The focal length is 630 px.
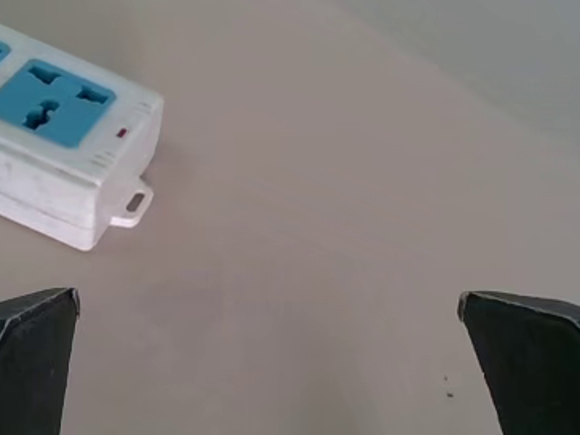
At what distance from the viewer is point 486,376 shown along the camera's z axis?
0.099 metres

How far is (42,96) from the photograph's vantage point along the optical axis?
20.1cm

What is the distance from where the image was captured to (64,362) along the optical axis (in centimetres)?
9.3

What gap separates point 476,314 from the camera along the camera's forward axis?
101 mm

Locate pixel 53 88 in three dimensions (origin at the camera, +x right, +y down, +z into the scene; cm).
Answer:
(-7.9, -4.3, 20.5)

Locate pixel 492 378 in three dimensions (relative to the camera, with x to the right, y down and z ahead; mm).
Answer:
(30, 24, 97)

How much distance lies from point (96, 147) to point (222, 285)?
6.8 centimetres

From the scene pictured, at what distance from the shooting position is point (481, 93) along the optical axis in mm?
352

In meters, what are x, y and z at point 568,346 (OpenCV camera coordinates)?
(0.033, 0.016, 0.079)

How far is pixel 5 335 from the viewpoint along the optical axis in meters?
0.069

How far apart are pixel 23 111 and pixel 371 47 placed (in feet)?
0.669

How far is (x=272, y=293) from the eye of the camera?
23.3 cm

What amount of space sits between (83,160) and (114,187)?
0.051 ft

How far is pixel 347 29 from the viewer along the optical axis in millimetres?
348

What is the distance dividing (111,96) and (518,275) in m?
0.179

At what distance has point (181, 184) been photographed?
0.247 m
